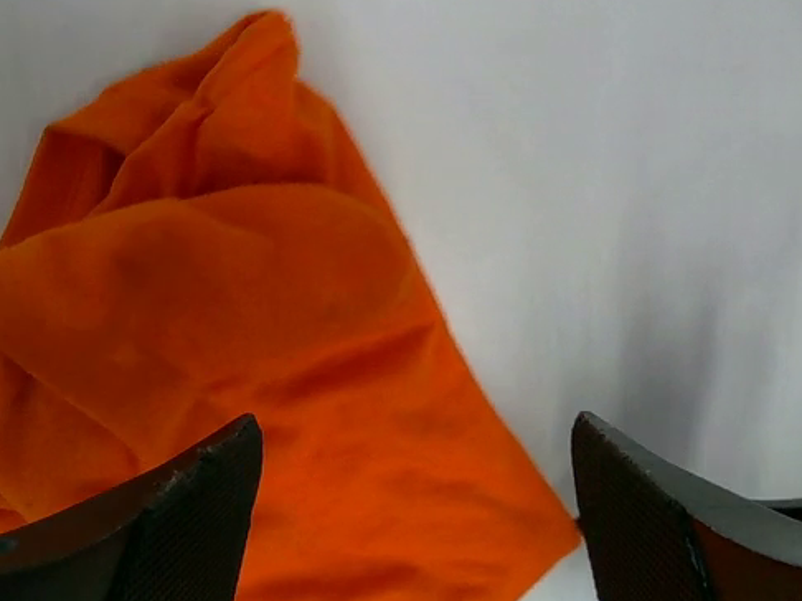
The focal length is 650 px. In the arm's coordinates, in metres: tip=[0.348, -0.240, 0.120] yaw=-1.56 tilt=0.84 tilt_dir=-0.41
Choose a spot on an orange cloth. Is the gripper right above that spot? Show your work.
Orange cloth: at (202, 266)
Spot straight below the gripper: (324, 375)
Offset right in the image ≈ -0.040 m
Offset up in the image ≈ 0.037 m
Image right, in the arm's axes = (cos(yaw), sin(yaw)) = (cos(-1.56), sin(-1.56)) = (0.011, -1.000)
Image up, in the arm's axes = (-sin(yaw), cos(yaw)) = (1.000, 0.011)
Move = offset right * image right + offset up * image up = -0.040 * (0.011, -1.000) + 0.037 * (1.000, 0.011) = (0.037, 0.040) m
Target = tip + move = (0.348, -0.240) + (0.037, 0.040) = (0.385, -0.200) m
Distance to move = sqrt(0.037^2 + 0.040^2) = 0.054 m
Lined up (within 0.02 m)? 0.054 >= 0.02, so no
